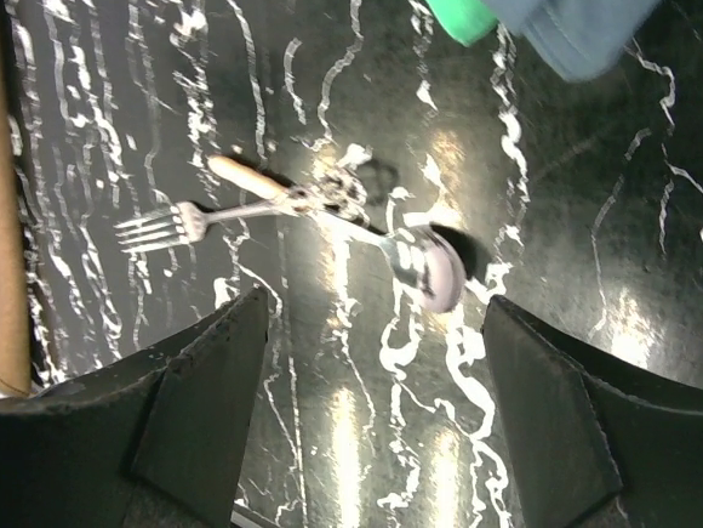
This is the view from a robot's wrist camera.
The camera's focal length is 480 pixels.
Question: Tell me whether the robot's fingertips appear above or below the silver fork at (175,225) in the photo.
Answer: below

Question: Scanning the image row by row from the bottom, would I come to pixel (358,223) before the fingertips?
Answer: no

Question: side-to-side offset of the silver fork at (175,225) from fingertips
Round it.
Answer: 14 centimeters left

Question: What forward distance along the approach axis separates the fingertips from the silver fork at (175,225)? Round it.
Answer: 14 centimeters

